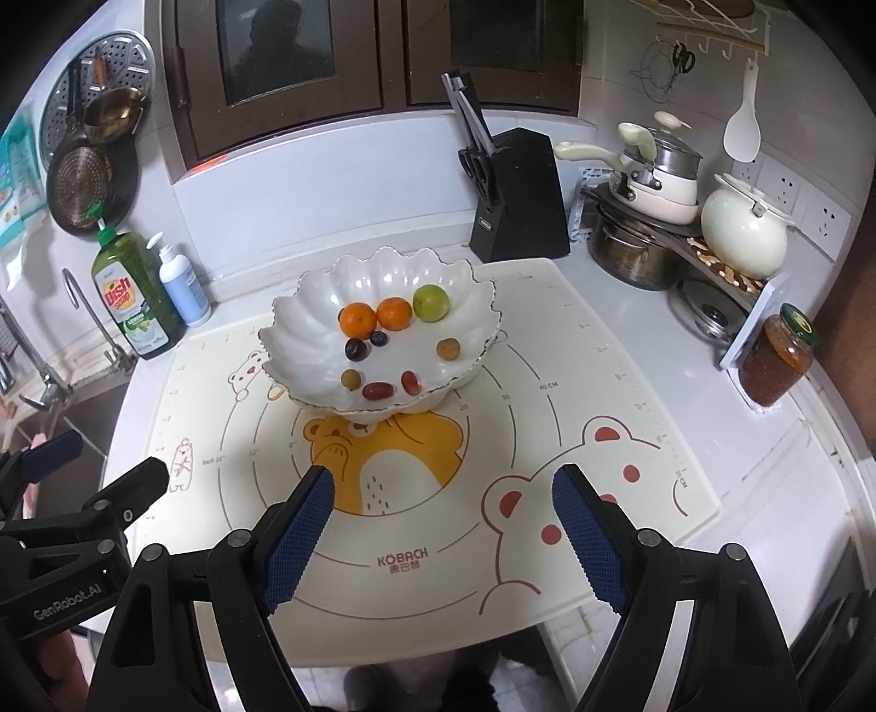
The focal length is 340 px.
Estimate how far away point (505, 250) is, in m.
0.52
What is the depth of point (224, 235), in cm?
45.2
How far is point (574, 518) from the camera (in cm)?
9.4
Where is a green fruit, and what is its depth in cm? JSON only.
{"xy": [431, 300], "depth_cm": 41.6}
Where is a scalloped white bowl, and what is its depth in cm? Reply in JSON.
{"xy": [307, 323], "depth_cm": 42.7}
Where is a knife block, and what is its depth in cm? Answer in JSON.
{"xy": [518, 197], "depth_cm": 45.3}
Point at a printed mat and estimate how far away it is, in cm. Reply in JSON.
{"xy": [575, 340], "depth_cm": 43.2}
